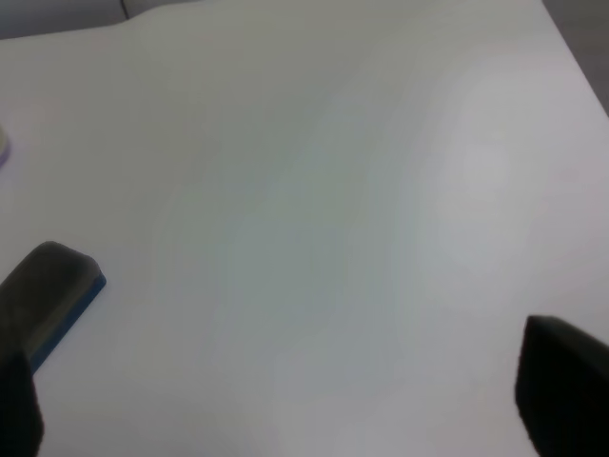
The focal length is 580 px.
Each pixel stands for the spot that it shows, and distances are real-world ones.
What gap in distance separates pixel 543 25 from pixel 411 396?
40.1 cm

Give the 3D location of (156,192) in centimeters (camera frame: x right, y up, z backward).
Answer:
(-12.8, 4.0, -48.6)

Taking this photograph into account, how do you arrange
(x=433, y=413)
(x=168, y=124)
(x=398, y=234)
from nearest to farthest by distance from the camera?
(x=433, y=413)
(x=398, y=234)
(x=168, y=124)

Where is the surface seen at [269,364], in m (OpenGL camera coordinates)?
(-0.028, -0.084, -0.396)

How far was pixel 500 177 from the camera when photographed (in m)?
0.473

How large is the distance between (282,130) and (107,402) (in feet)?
0.868

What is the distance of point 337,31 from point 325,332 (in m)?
0.328

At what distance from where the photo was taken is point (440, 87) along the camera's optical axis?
0.536 metres

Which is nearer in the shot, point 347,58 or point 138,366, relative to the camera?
point 138,366

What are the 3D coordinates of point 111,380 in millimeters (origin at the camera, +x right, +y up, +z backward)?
(-134, -94, -397)

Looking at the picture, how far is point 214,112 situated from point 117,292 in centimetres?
19.3

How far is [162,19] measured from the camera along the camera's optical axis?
0.615 metres

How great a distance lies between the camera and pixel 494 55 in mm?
555

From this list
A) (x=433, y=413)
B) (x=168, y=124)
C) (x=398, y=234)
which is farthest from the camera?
(x=168, y=124)

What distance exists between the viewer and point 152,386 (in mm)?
393

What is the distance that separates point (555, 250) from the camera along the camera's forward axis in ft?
1.417

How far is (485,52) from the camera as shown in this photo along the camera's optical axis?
0.557m

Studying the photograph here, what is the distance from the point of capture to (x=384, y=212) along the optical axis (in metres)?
0.461

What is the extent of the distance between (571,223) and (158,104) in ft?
1.215

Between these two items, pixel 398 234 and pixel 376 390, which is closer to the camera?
pixel 376 390

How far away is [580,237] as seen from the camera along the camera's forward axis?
0.437 metres

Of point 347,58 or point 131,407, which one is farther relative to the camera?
point 347,58

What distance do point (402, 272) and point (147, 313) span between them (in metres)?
0.188
